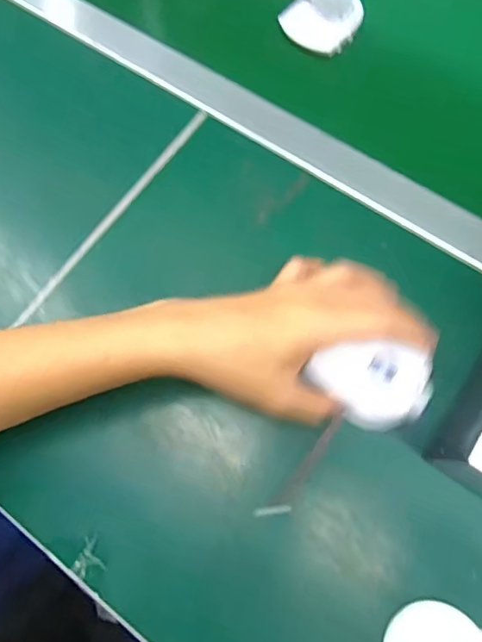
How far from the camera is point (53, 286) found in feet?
1.335

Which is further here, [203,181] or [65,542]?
[203,181]

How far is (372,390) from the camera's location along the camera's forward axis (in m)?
0.349

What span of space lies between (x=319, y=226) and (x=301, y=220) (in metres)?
0.016

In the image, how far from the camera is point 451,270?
39.2 cm

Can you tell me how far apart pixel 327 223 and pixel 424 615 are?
287 millimetres

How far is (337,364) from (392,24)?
535 mm

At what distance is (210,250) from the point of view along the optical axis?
0.418m

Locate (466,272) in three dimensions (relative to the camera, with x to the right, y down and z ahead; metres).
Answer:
(0.176, -0.038, 0.386)

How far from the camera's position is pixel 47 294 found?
0.405 m

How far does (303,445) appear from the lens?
1.200 feet

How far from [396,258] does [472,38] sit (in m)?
0.431

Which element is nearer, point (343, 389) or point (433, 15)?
point (343, 389)

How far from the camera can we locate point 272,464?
366 mm

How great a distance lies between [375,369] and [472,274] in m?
0.116

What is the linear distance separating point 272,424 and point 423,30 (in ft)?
1.907

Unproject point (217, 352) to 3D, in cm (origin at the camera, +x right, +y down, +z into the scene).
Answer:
(-1.4, 1.9, 29.9)

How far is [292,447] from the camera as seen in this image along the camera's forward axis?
1.203 ft

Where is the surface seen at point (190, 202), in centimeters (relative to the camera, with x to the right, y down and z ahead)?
(-4.2, -9.8, 40.5)

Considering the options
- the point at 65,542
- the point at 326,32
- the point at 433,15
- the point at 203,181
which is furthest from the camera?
the point at 433,15

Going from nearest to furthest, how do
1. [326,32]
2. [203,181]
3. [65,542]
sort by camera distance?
1. [65,542]
2. [203,181]
3. [326,32]

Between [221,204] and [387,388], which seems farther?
[221,204]

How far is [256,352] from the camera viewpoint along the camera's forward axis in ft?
0.986
